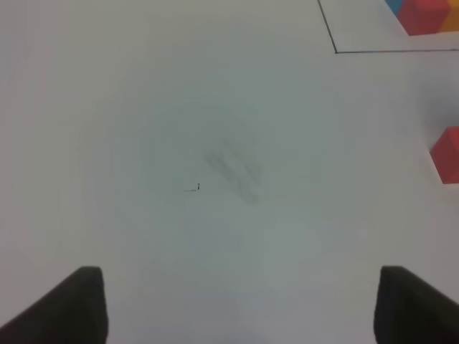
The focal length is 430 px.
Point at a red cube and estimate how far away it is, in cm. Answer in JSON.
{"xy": [448, 153], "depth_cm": 41.7}
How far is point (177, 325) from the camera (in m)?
0.330
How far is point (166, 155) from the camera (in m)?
0.419
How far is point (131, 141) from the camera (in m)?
0.427
